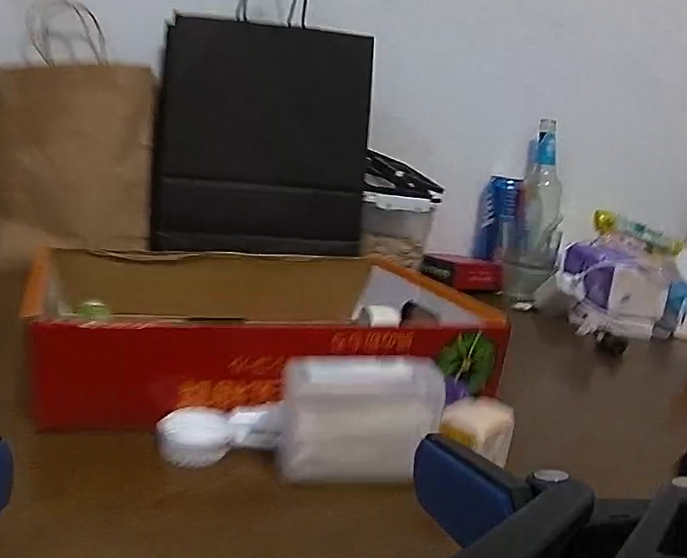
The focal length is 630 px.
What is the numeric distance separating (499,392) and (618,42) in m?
0.803

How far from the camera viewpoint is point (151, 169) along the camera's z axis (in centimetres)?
72.0

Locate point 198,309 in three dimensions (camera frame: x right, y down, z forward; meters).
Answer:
(-0.136, 0.029, 0.581)

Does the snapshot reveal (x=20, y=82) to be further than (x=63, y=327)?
Yes

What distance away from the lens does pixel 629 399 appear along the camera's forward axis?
0.525 meters

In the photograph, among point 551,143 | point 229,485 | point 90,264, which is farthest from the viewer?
point 551,143

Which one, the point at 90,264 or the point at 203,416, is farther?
the point at 90,264

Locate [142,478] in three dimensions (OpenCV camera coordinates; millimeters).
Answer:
(-102, 105, 305)

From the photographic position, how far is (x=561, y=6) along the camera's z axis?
3.117 ft

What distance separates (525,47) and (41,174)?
2.459 feet

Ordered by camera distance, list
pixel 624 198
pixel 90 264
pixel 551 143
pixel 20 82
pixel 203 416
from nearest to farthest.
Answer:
pixel 203 416, pixel 90 264, pixel 20 82, pixel 551 143, pixel 624 198

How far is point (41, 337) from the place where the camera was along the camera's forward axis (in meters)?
0.314

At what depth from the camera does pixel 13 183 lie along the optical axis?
689 millimetres

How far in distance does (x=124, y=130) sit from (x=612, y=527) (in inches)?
28.47

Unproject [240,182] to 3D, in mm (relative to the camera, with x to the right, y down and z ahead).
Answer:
(-119, -114, 730)

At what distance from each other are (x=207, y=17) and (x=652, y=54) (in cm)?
83.2

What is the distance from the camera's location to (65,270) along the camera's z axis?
52.2 cm

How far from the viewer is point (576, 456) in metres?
0.401

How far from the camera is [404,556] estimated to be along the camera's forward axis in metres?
0.276

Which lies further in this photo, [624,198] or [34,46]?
[624,198]

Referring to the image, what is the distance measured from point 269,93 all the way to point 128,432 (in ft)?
1.596

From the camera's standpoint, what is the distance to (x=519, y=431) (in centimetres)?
43.3

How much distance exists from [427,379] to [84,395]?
0.633ft
